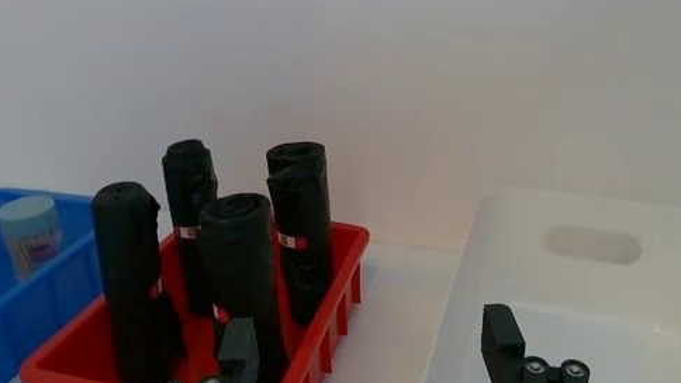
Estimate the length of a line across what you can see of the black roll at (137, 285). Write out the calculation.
True span ≈ 3.7 cm
Opposite edges: (104, 292), (159, 282)
Span in pixels = √((159 - 104)² + (292 - 282)²) = 56 px
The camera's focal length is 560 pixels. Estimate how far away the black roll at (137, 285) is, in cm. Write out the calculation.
Depth = focal length × true span / span in pixels = 560 × 3.7 / 56 = 37.0 cm
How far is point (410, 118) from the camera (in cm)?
56.4
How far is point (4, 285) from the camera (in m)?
0.551
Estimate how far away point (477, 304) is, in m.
0.483
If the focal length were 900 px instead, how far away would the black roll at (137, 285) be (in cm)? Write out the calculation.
Depth = focal length × true span / span in pixels = 900 × 3.7 / 56 = 59.5 cm
